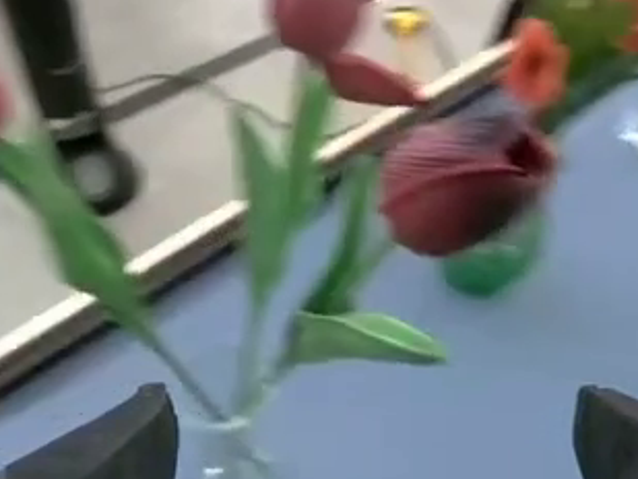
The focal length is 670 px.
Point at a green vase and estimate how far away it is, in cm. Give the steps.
Pixel: (486, 269)
Edge pixels: (452, 287), (544, 235)
Size in the image = sqrt((544 - 452)**2 + (287 - 235)**2) = 106 px
Physical size ~ 7.6 cm
Depth = focal length * physical size / size in the image = 670 * 7.6 / 106 = 48.0 cm
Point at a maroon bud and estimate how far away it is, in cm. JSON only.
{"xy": [366, 83], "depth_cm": 22.6}
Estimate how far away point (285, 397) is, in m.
0.457
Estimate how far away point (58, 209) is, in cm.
20.5
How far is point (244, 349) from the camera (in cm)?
47.5
